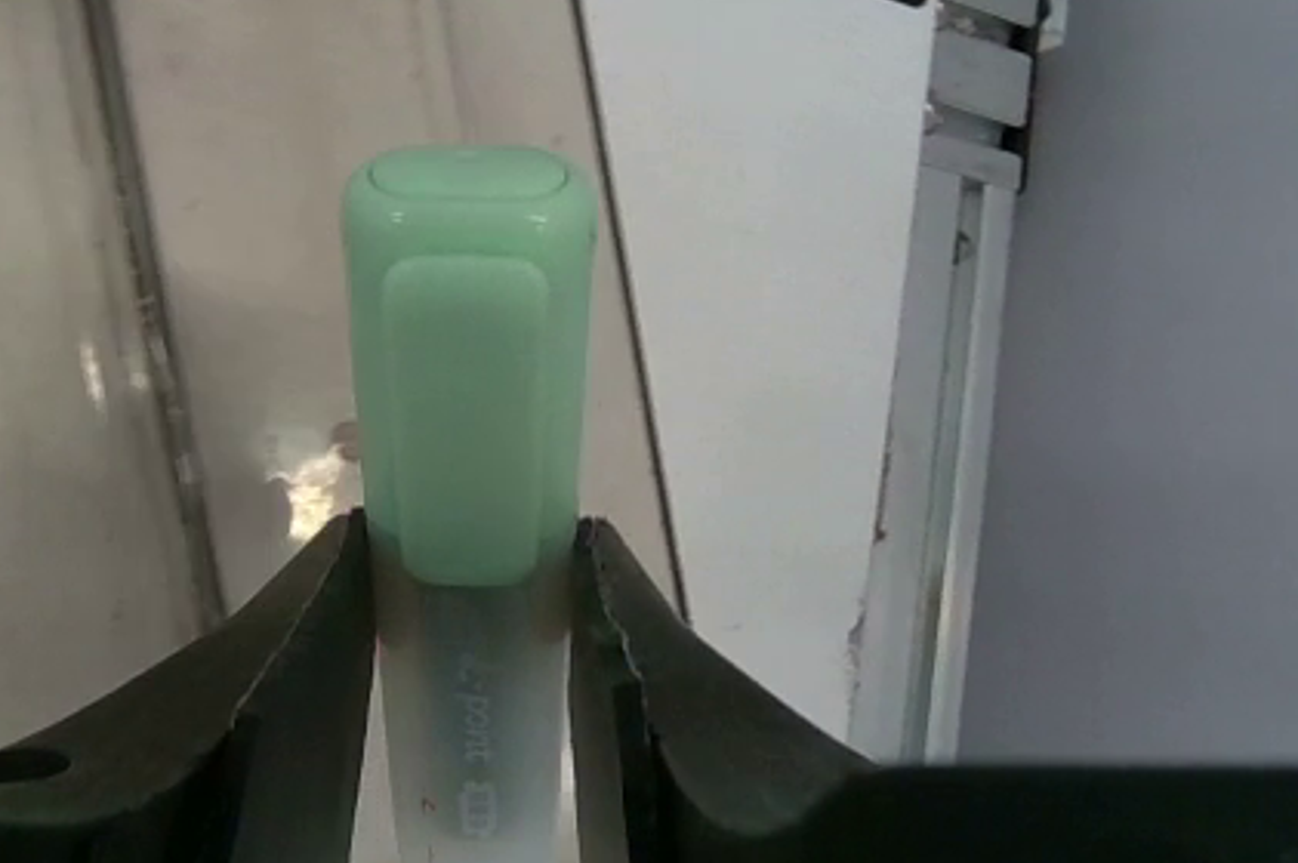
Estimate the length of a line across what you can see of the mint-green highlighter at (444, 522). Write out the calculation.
Real size: about 2.3 cm
Edge pixels: (368, 522), (575, 522)
Size in pixels = 575 - 368 = 207 px
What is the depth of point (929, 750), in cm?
31.9
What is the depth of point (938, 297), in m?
0.33
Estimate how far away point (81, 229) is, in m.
0.23
